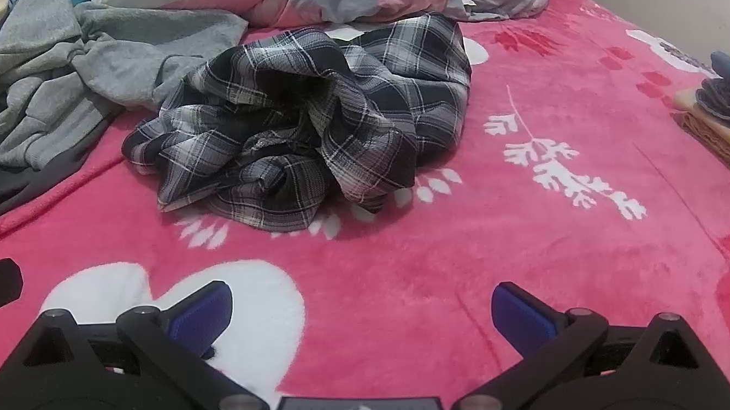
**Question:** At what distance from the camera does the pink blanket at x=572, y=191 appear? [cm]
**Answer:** Around 28.3 cm.

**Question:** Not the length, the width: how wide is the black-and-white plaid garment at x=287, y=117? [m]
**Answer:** Around 0.113 m.

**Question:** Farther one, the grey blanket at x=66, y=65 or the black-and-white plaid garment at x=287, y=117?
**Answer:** The grey blanket.

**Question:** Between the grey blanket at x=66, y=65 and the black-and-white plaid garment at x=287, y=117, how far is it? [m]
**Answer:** Around 0.335 m.

